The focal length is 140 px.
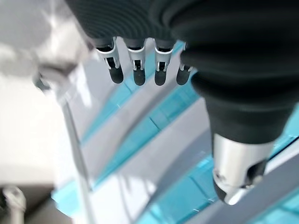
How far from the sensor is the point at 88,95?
0.38m

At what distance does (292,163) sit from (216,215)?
8.2 cm

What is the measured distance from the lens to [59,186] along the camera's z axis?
0.38m

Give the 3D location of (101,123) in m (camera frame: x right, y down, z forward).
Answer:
(-0.098, -0.002, 0.303)

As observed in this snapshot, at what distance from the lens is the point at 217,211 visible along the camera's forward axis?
0.469 ft

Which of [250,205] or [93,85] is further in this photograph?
[93,85]

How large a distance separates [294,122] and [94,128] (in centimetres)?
30.7

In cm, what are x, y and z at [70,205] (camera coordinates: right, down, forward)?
(-18.9, 20.0, 35.7)

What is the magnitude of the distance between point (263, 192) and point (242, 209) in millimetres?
24

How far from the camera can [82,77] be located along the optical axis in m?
0.43

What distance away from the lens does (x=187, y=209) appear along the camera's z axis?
0.16 m

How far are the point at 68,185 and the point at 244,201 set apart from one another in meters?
0.38

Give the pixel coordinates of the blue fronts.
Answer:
(154, 121)

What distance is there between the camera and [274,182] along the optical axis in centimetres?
12.9

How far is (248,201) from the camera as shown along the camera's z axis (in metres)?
0.13

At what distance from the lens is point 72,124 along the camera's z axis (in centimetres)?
36.4
